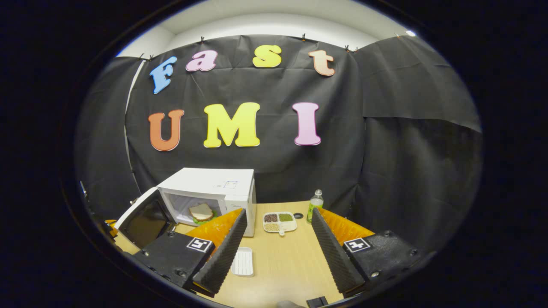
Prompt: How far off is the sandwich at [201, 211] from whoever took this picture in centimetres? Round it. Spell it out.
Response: Fifty-four centimetres

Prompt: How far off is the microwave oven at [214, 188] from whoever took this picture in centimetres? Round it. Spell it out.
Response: Forty-eight centimetres

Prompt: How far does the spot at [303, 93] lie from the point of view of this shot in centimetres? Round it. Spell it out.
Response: Eighty centimetres

